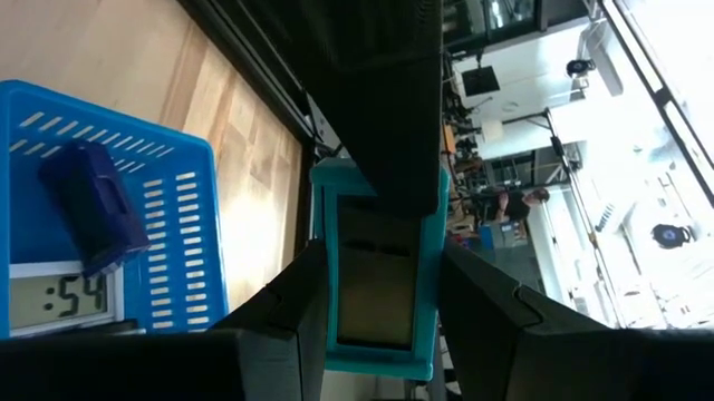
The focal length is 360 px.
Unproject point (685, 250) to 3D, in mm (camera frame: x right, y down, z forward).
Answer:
(3045, 468, 3329)

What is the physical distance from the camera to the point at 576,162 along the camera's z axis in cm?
419.7

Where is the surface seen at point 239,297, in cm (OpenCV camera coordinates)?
(-10.4, 8.7, 32.0)

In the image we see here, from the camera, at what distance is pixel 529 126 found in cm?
421.2

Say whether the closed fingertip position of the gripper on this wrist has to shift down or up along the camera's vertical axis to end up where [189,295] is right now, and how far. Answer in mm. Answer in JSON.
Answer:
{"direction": "down", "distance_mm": 41}

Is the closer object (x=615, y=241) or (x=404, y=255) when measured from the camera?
(x=404, y=255)

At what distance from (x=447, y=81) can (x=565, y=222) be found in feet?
6.776

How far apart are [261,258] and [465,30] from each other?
174.01 inches

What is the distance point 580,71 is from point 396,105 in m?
4.819

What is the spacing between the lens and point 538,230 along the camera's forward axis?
4155 millimetres

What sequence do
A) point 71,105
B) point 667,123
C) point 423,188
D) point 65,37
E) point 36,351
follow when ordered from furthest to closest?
point 667,123 > point 65,37 > point 71,105 > point 423,188 > point 36,351

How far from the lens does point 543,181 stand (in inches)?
167.87

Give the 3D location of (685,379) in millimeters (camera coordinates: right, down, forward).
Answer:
(33, 18, 36)

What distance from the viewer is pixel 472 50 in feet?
13.510

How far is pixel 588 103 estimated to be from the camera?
4.009 m

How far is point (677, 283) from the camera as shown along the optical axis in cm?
341.1

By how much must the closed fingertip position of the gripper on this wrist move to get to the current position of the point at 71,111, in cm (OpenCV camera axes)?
(-13.8, -5.8, 5.1)

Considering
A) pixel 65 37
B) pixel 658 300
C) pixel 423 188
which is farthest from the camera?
pixel 658 300

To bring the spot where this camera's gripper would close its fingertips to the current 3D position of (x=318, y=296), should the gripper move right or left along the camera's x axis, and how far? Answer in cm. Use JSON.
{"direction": "left", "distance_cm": 1.9}

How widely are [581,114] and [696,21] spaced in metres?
1.261

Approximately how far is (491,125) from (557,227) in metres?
1.389

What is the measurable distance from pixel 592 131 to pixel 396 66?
4797 mm

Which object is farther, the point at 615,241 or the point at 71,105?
the point at 615,241

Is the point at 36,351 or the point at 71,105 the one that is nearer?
the point at 36,351

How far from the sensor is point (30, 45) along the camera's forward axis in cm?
20.0

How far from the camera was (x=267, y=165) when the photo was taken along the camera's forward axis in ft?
1.334

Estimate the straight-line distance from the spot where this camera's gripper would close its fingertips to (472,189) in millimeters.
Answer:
3956
